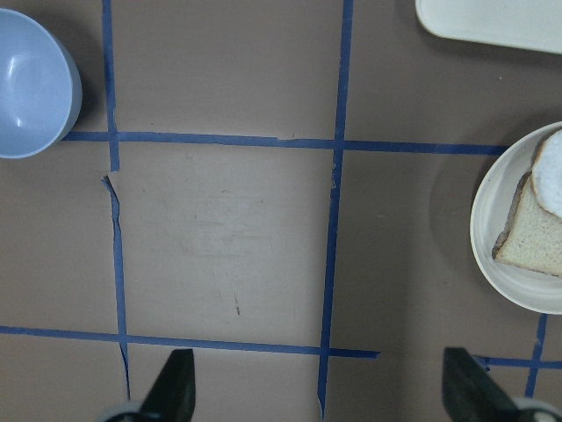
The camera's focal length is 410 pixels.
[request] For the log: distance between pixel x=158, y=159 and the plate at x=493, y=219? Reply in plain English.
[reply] The straight-line distance between pixel x=158, y=159 and the plate at x=493, y=219 is 0.360 meters.
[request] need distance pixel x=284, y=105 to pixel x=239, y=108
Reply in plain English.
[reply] Pixel x=239, y=108 lies at a distance from pixel x=284, y=105 of about 0.047 meters.
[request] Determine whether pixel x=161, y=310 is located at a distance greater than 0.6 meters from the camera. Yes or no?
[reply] No
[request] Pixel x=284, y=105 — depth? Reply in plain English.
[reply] The distance between the lens and pixel x=284, y=105 is 0.421 meters.
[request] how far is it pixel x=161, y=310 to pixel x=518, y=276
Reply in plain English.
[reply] Pixel x=518, y=276 lies at a distance from pixel x=161, y=310 of about 0.401 meters.
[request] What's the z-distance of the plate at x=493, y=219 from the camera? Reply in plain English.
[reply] The camera is separated from the plate at x=493, y=219 by 0.425 meters.
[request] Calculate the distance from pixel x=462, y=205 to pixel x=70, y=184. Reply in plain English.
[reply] In the real scene, pixel x=462, y=205 and pixel x=70, y=184 are separated by 0.426 meters, point to point.
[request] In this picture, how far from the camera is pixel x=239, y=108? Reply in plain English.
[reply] The picture puts pixel x=239, y=108 at a depth of 0.424 meters.
